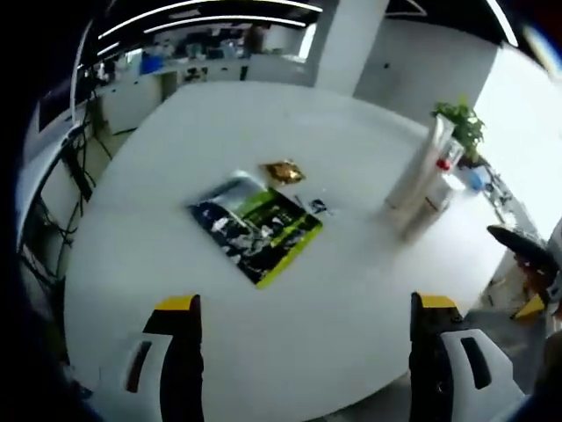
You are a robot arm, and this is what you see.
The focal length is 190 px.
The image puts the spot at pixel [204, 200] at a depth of 228 millimetres.
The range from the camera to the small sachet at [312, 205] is 268 millimetres.
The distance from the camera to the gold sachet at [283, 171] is 303 millimetres.
